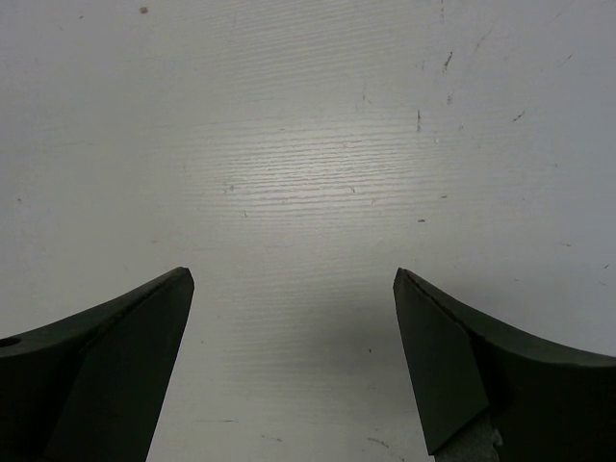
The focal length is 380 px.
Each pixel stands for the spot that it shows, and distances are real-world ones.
Straight-line distance, the spot at pixel (88, 67) to the spot at pixel (414, 379): 330mm.
The distance between the lens and the spot at pixel (287, 288) is 276mm.
The spot at pixel (186, 94) has a depth from the camera of 286mm.
The estimated distance from the spot at pixel (172, 262) to the spot at pixel (116, 273) is 50mm.
Of the spot at pixel (574, 186) and the spot at pixel (88, 67), the camera is farther from the spot at pixel (88, 67).
Of the spot at pixel (116, 273) and the spot at pixel (414, 379), the camera is farther from the spot at pixel (116, 273).
In the real scene, the spot at pixel (186, 94) and the spot at pixel (287, 288) are separated by 165mm, point to point.
The distance between the lens and the spot at pixel (172, 262) is 291mm.
